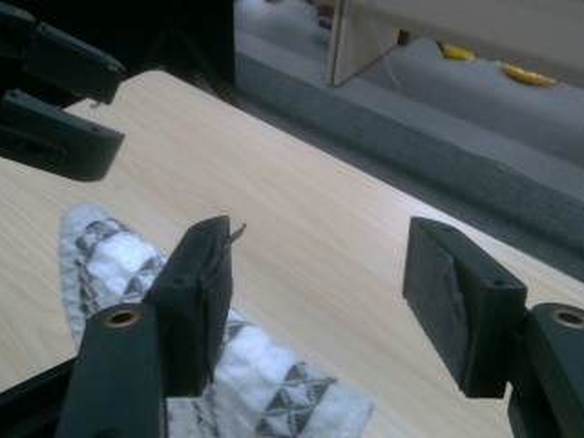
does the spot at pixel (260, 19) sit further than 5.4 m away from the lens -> No.
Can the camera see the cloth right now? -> Yes.
